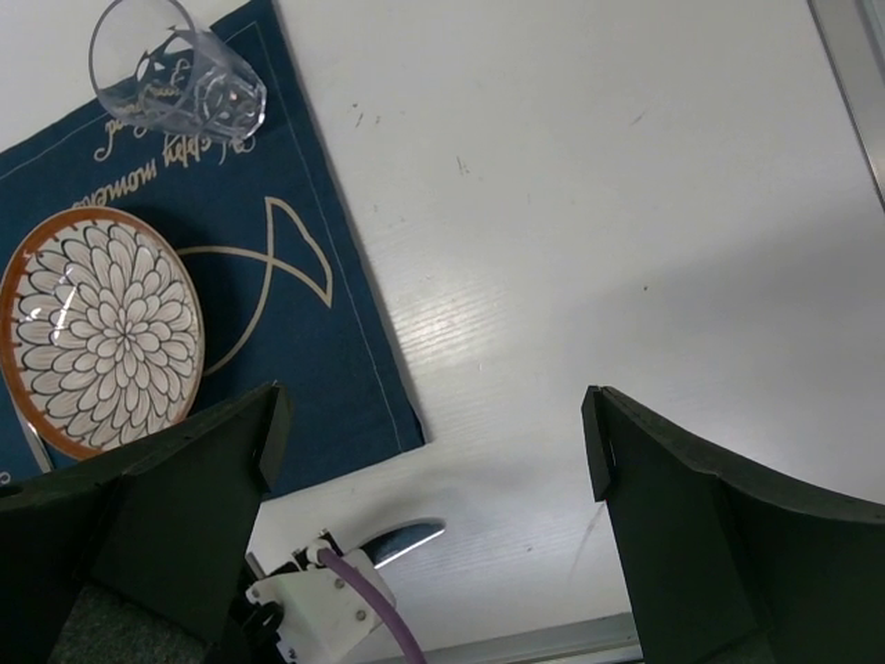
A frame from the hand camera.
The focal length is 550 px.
Prompt: Quick one: fingertip distance to the navy placemat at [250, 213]? Answer in m.
Response: 0.338

Prompt: Does reaching the patterned plate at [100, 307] mean moving the hand left or right?
Response: left

